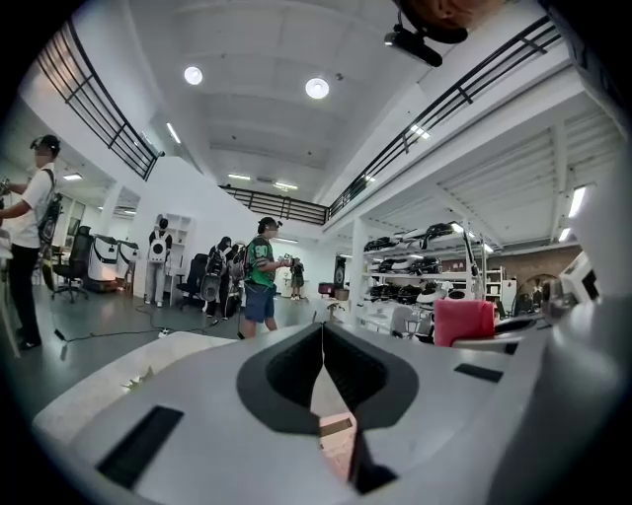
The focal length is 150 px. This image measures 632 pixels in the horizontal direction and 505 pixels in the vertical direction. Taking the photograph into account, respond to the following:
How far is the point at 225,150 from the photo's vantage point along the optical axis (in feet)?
16.909

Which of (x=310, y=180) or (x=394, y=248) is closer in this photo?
(x=394, y=248)

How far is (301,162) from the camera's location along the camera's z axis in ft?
19.684

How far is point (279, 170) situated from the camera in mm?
6458

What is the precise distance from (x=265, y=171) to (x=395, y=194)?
6.541 metres

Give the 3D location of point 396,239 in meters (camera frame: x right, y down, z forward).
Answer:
(1.196, -0.178, 2.164)

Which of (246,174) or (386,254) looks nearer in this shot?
(386,254)

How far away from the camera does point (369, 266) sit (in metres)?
2.811

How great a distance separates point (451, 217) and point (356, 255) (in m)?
2.484

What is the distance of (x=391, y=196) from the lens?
221.0 centimetres

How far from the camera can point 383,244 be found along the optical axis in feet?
8.025

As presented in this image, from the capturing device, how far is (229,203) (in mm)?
3179

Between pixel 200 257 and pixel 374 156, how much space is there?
5630mm

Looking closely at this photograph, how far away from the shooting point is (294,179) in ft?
23.105

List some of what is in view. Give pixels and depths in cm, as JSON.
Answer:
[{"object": "green shirt", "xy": [262, 281], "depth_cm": 157.1}]

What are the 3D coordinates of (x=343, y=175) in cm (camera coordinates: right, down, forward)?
(89.5, -287.3, 525.8)

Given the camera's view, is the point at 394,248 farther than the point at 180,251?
No

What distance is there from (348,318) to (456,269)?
5.988 metres
